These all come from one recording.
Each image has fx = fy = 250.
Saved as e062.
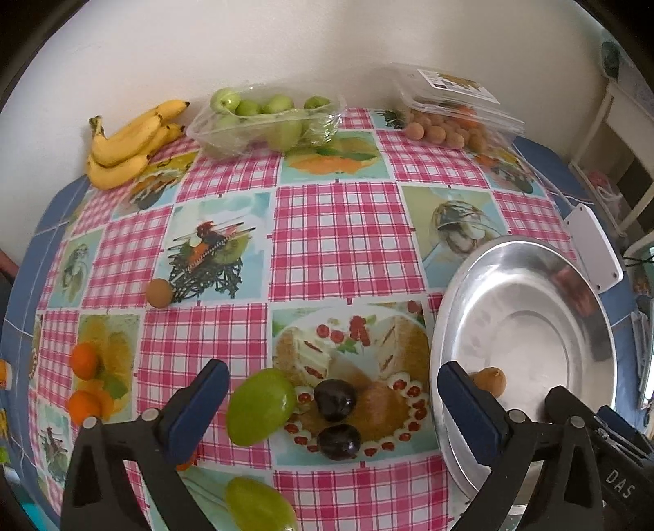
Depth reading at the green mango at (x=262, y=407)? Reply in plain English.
The green mango at (x=262, y=407) sits about 5.0 inches away.
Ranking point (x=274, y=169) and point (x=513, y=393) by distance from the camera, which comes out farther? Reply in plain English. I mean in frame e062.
Probably point (x=274, y=169).
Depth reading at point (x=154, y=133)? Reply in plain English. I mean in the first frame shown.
Around 9.8 inches.
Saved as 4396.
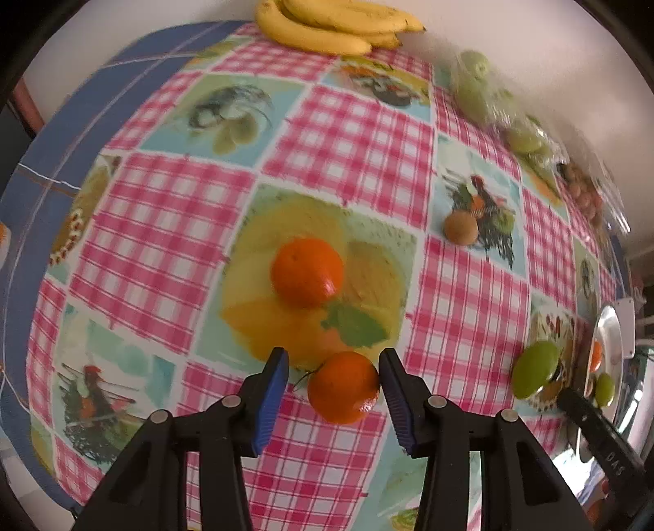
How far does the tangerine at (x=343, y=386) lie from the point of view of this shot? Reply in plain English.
Estimated at 4.0 inches.
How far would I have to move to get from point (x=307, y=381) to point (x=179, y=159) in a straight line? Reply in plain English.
About 6.9 inches, straight-line.
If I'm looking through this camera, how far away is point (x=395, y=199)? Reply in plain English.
That's 6.6 inches.
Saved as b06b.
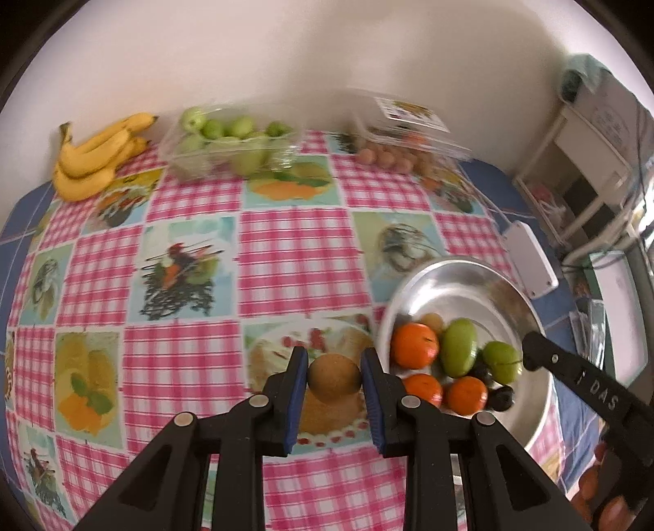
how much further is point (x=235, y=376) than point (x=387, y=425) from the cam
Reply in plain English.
About 4.7 inches.
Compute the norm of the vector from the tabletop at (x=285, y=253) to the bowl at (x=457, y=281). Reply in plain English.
My estimate is 7.4 inches.
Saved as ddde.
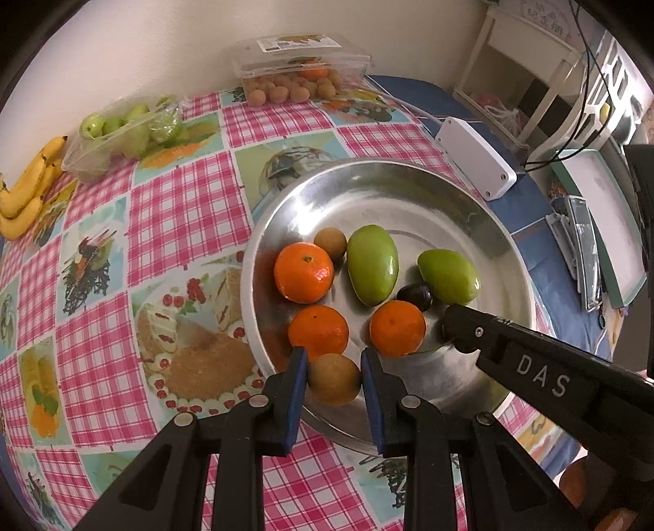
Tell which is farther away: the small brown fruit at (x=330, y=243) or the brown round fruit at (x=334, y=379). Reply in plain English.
The small brown fruit, it's more distant.
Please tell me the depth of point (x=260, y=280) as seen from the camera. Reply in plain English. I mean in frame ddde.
That's 6.1 inches.
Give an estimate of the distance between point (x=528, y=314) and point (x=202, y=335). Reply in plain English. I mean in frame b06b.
Close to 14.0 inches.
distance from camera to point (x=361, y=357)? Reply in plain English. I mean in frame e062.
Estimated at 6.6 inches.
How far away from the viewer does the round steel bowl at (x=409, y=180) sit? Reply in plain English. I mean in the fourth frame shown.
8.2 inches from the camera.
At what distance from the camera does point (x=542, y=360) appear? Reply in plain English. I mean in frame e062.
Around 6.2 inches.
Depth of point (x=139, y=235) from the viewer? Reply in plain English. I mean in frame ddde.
Its depth is about 7.1 inches.
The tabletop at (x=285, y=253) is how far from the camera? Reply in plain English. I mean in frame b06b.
Somewhere near 9.6 inches.
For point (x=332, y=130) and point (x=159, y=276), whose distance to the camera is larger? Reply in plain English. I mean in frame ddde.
Point (x=332, y=130), it's more distant.
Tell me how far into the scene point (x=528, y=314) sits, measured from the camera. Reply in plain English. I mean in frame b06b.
Roughly 9.3 inches from the viewpoint.
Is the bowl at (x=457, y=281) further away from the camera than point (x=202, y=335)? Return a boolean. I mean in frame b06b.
true
